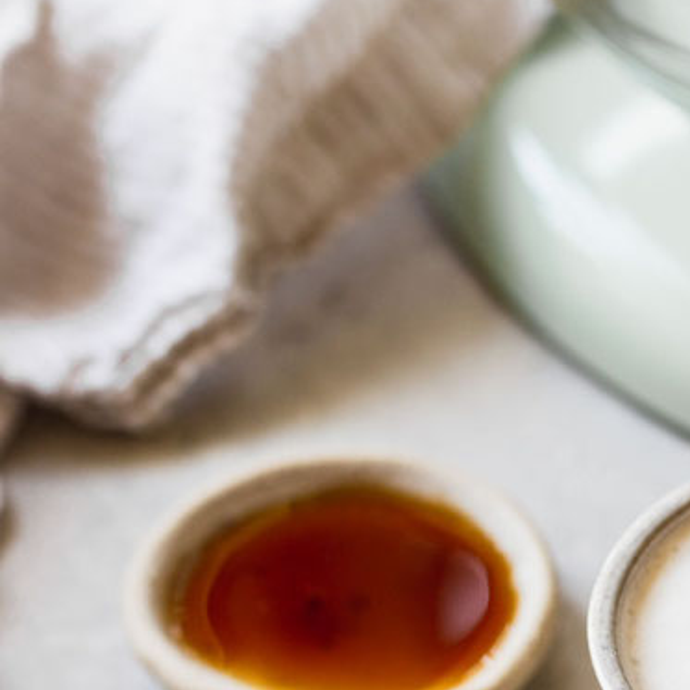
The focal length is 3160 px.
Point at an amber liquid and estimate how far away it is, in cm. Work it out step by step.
Position in the image: (346, 598)
Endpoints: (176, 605), (517, 594)
Size in pixels = √((517 - 176)² + (605 - 594)²) = 341 px
True size ≈ 5.7 cm
Distance = focal length × true size / size in pixels = 3160 × 5.7 / 341 = 52.8 cm
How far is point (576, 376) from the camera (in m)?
0.595
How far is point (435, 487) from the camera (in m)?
0.542
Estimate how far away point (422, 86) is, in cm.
60.4
